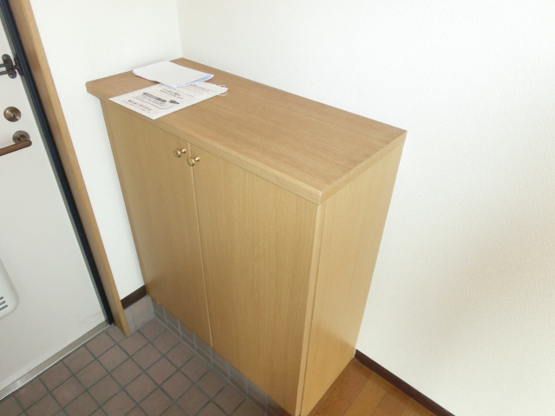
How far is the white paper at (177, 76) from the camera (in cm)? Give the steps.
Edge pixels: (132, 70), (213, 76)
Real span: about 26.0 cm
Span in pixels = sqrt((213 - 132)^2 + (76 - 70)^2) = 81 px
Focal length: about 400 px
Distance from the camera = focal length * real span / span in pixels = 400 * 26.0 / 81 = 128.4 cm
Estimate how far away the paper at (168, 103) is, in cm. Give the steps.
Edge pixels: (109, 99), (227, 88)
Real span: about 34.3 cm
Span in pixels = sqrt((227 - 109)^2 + (99 - 88)^2) = 119 px
Distance from the camera = focal length * real span / span in pixels = 400 * 34.3 / 119 = 115.3 cm
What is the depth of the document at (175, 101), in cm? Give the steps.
Edge pixels: (109, 99), (227, 88)
Real span: about 34.2 cm
Span in pixels = sqrt((227 - 109)^2 + (99 - 88)^2) = 119 px
Distance from the camera = focal length * real span / span in pixels = 400 * 34.2 / 119 = 115.0 cm
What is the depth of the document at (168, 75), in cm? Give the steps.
Edge pixels: (132, 70), (212, 76)
Real span: about 25.9 cm
Span in pixels = sqrt((212 - 132)^2 + (76 - 70)^2) = 80 px
Distance from the camera = focal length * real span / span in pixels = 400 * 25.9 / 80 = 129.5 cm
